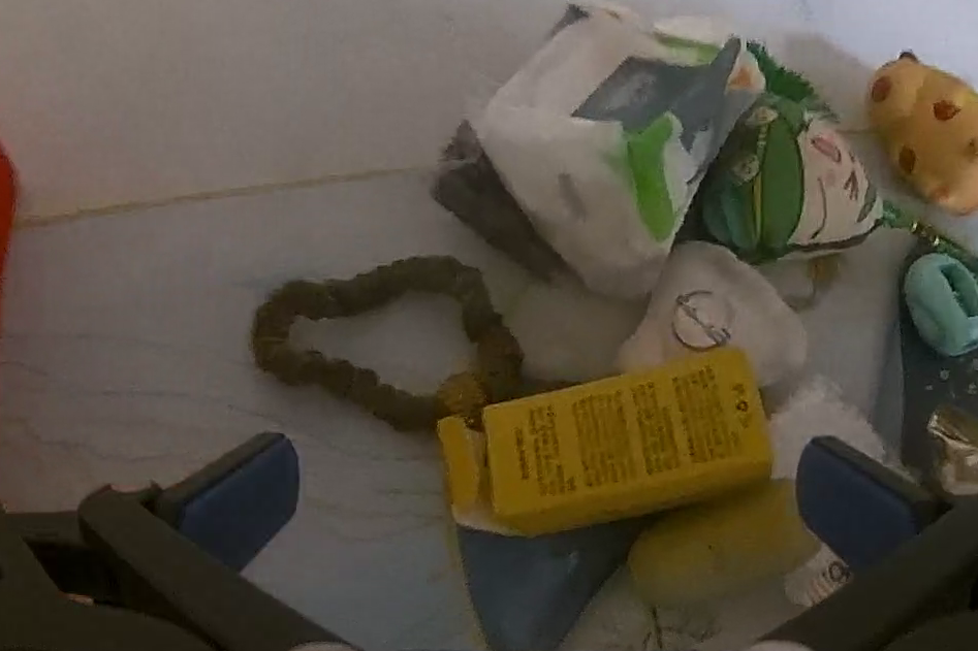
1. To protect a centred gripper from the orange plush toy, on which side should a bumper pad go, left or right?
Right
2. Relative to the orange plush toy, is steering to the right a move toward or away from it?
Toward
